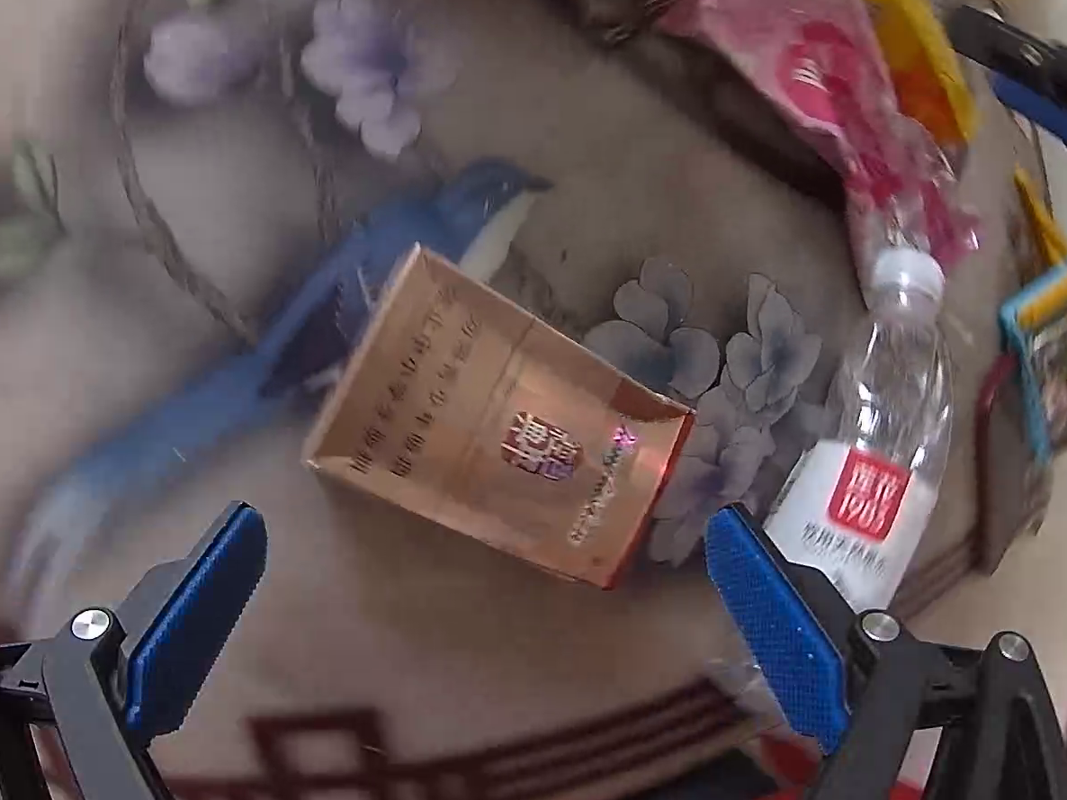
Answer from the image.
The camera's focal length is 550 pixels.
Let's figure out how wide the small tan box is. (in centimetres) Reply in plain English.
That'd be about 5.1 centimeters.
How far are the pink foil snack wrapper at pixel (779,8) and the bottle at pixel (854,507) from each other (centimetres)? Reply in plain English.
About 16.4 centimeters, straight-line.
